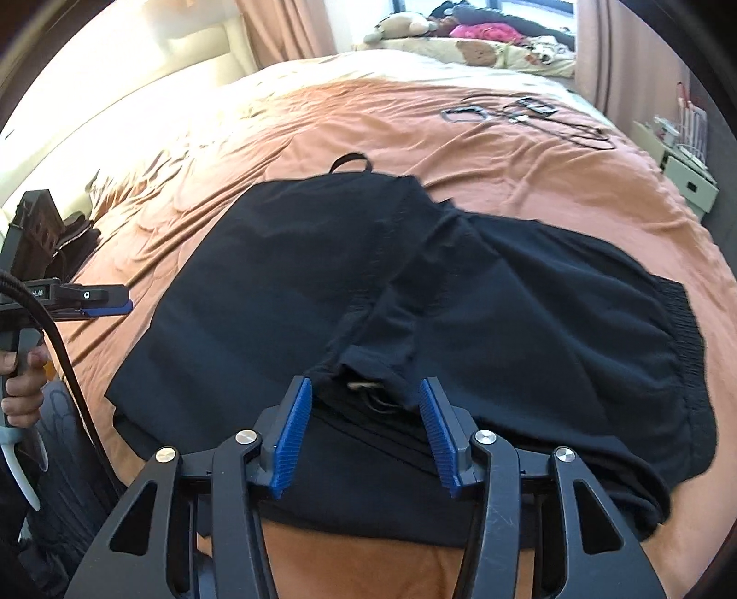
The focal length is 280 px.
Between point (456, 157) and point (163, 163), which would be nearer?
point (456, 157)

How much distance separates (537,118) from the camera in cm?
38.9

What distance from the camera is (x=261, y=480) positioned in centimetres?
6.5

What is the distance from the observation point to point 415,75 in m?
0.713

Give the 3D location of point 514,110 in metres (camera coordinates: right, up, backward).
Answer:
(0.303, 0.422, -0.425)

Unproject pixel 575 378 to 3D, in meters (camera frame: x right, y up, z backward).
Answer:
(0.143, -0.041, -0.160)

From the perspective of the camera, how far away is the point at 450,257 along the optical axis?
0.208 m

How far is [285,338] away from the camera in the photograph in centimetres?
22.6

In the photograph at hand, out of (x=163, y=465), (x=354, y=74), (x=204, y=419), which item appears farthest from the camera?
(x=354, y=74)

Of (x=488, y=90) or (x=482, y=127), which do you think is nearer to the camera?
(x=482, y=127)

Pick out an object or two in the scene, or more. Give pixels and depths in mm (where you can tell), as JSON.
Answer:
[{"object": "gathered elastic waistband", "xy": [687, 332]}, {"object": "pants", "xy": [461, 323], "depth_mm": 199}]

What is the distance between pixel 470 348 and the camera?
0.188 m

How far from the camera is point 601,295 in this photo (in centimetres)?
17.9

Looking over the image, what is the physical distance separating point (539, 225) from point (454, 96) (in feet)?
1.713

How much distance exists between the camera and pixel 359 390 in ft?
0.610

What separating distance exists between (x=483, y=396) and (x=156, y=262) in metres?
0.474

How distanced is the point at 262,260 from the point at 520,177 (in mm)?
307

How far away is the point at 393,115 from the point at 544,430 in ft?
1.820
